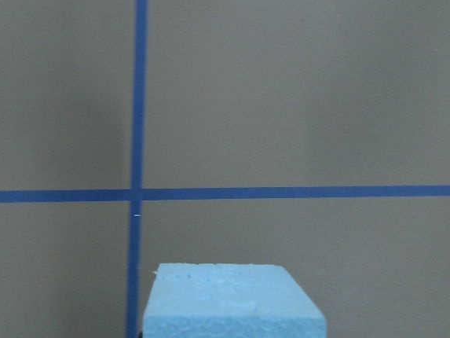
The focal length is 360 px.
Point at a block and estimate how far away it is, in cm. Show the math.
Position in the image: (204, 300)
Edge pixels: (148, 300), (311, 300)
Apparent span = 311 − 148 = 163 px
Real span ≈ 5.8 cm
Distance = focal length × real span / apparent span = 360 × 5.8 / 163 = 12.8 cm
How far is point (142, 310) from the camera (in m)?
0.32
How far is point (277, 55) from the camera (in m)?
0.32
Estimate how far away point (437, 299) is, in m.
0.35
